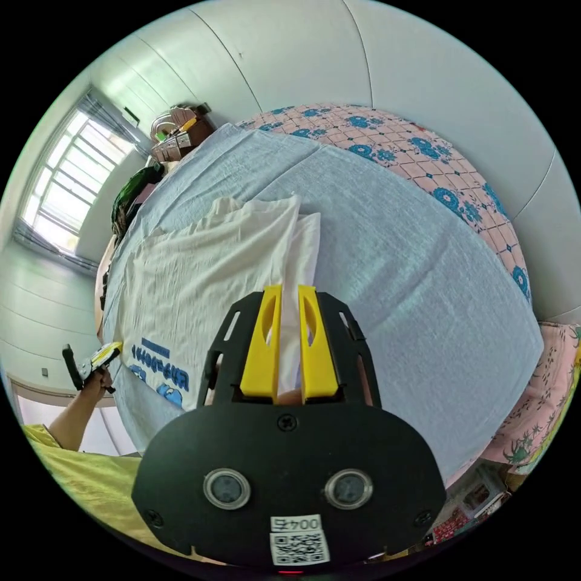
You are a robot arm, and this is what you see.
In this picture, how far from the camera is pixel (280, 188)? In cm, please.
Depth: 29.9 cm.
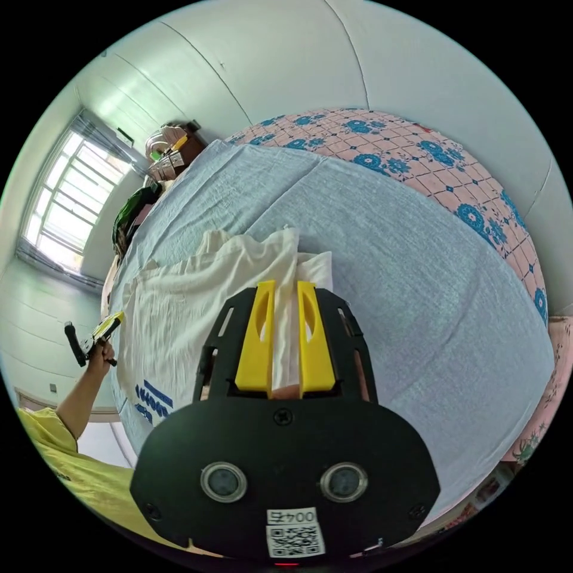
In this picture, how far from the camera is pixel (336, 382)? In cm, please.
Depth: 6.1 cm.
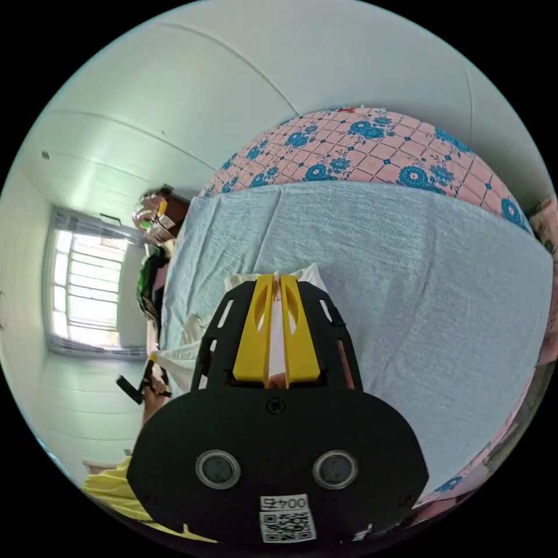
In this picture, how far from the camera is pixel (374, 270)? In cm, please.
Depth: 22.1 cm.
